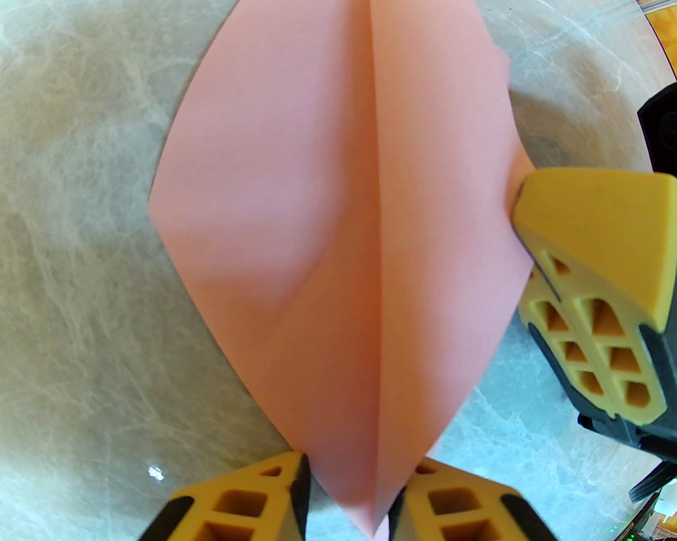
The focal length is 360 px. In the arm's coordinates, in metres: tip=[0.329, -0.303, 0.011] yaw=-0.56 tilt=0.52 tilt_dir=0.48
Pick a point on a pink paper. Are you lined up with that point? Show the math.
Pink paper: pixel (327, 238)
Where the gripper would land: (318, 447)
Error right in the picture ≈ 0.001 m
Error up in the picture ≈ 0.056 m
Picture right, in the arm's axes = (cos(yaw), sin(yaw)) = (cos(-0.56), sin(-0.56)) = (0.847, -0.531)
Picture up, in the arm's axes = (-sin(yaw), cos(yaw)) = (0.531, 0.847)
Move = error right · picture right + error up · picture up = 0.001 · (0.847, -0.531) + 0.056 · (0.531, 0.847) = (0.031, 0.047) m
New position = tip + move = (0.329, -0.303) + (0.031, 0.047) = (0.360, -0.256) m
Distance to move = √(0.031² + 0.047²) = 0.056 m
Lined up (within 0.02 m)? 0.056 ≥ 0.02, so no
